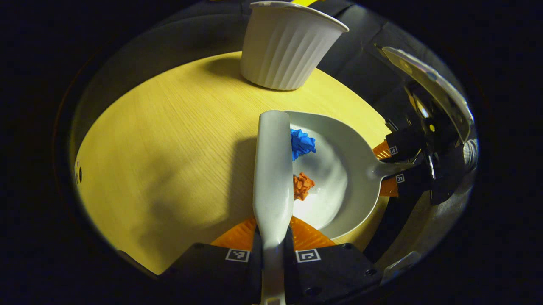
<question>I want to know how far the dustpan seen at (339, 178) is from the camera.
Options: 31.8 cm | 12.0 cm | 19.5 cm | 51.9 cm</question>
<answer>19.5 cm</answer>
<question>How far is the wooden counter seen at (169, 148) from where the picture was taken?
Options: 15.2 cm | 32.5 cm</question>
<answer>15.2 cm</answer>
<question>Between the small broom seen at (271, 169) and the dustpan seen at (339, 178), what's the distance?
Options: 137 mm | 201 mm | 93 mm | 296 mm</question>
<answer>137 mm</answer>
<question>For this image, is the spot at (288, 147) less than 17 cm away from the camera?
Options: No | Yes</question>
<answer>Yes</answer>
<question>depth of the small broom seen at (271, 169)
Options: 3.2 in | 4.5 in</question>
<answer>4.5 in</answer>
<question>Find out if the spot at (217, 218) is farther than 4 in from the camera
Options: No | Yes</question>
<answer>Yes</answer>
